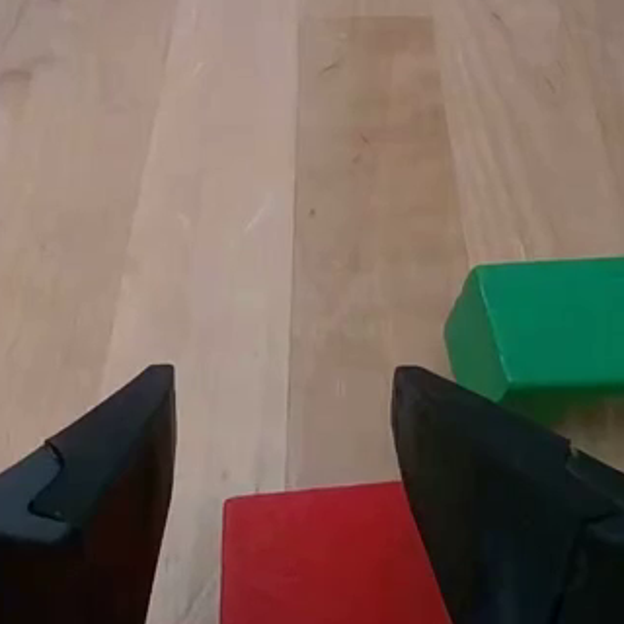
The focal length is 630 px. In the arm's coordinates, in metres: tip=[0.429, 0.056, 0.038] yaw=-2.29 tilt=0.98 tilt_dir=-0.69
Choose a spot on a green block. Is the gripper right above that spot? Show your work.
Green block: at (623, 328)
Going straight down, the gripper lands at: (283, 485)
Offset right in the image: about 0.069 m
Offset up in the image: about 0.019 m
Image right, in the arm's axes = (cos(yaw), sin(yaw)) = (cos(-2.29), sin(-2.29)) = (-0.659, -0.752)
Image up, in the arm's axes = (-sin(yaw), cos(yaw)) = (0.752, -0.659)
Move = offset right * image right + offset up * image up = 0.069 * (-0.659, -0.752) + 0.019 * (0.752, -0.659) = (-0.031, -0.064) m
Target = tip + move = (0.429, 0.056) + (-0.031, -0.064) = (0.398, -0.008) m
Length of the move = sqrt((-0.031)^2 + (-0.064)^2) = 0.071 m
Lined up (within 0.02 m)? 0.071 >= 0.02, so no
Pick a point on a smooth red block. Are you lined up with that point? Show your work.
Smooth red block: at (330, 560)
Going straight down, the gripper lands at: (283, 485)
Offset right in the image: about 0.008 m
Offset up in the image: about -0.018 m
Image right, in the arm's axes = (cos(yaw), sin(yaw)) = (cos(-2.29), sin(-2.29)) = (-0.659, -0.752)
Image up, in the arm's axes = (-sin(yaw), cos(yaw)) = (0.752, -0.659)
Move = offset right * image right + offset up * image up = 0.008 * (-0.659, -0.752) + (-0.018) * (0.752, -0.659) = (-0.019, 0.006) m
Target = tip + move = (0.429, 0.056) + (-0.019, 0.006) = (0.410, 0.062) m
Length of the move = sqrt((-0.019)^2 + 0.006^2) = 0.01992 m
Lined up (within 0.02 m)? 0.01992 < 0.02, so yes
